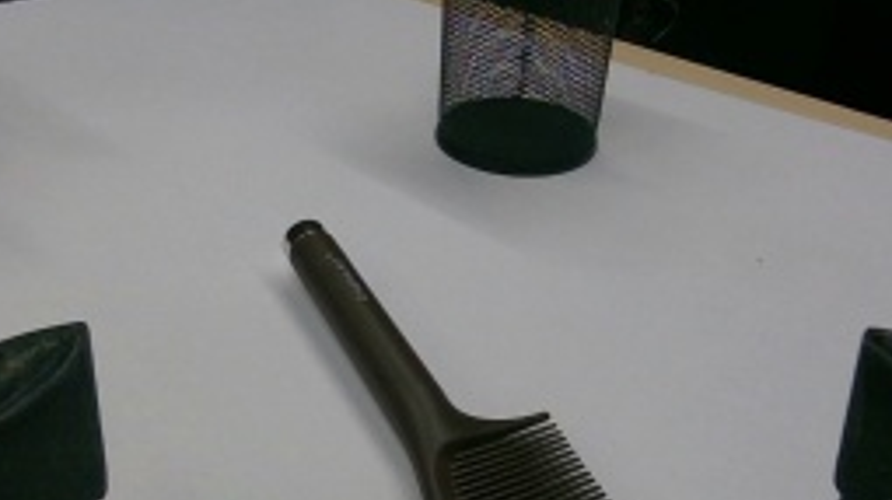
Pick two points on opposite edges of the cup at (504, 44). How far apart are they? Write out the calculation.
Physical size: about 7.6 cm
Edge pixels: (443, 43), (611, 47)
Apparent size = sqrt((611 - 443)^2 + (47 - 43)^2) = 168 px
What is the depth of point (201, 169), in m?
0.367
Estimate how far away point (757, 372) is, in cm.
25.7
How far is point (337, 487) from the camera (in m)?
0.216
